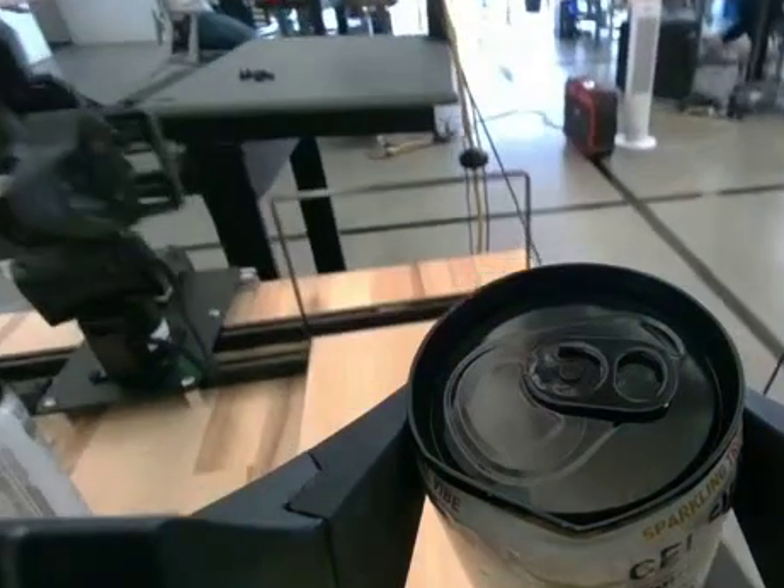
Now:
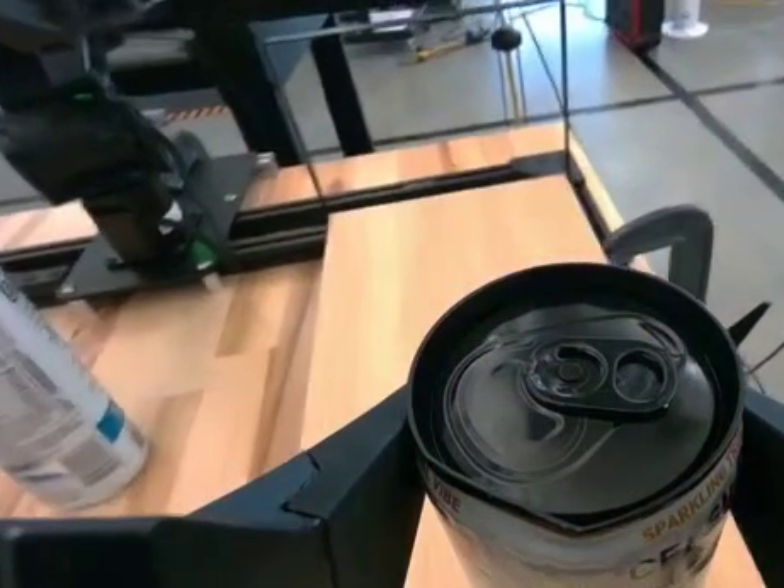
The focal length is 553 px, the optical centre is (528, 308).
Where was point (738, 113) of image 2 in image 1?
[684, 220]
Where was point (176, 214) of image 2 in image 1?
[163, 333]
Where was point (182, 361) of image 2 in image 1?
[161, 476]
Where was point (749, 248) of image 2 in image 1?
hidden
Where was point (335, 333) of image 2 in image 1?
hidden
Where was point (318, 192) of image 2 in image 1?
[300, 311]
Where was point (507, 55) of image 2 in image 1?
[474, 171]
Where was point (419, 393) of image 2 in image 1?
on the gripper
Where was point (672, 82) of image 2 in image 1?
[624, 189]
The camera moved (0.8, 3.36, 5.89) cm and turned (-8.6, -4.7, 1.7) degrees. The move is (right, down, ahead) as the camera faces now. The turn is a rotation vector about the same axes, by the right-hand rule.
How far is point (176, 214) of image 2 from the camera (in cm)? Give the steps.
In image 1: (163, 333)
Lens distortion: small
Without the rotation = (163, 333) rotated by (8.6, 4.7, -1.7) degrees = (224, 260)
Disparity in x = 224 - 176 = 48 px
Pixels from centre = 224 - 528 = -304 px
Depth = (focal length * move right - pixels from centre * move ahead) / disparity = (553 * 0.8 - (-304) * 5.89) / 48 = (442.4 - (-1790.56)) / 48 = 2232.96 / 48 = 46.5 cm
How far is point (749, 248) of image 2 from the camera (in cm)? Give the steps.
In image 1: hidden, so can't triangulate
Estimated depth: about 177.6 cm
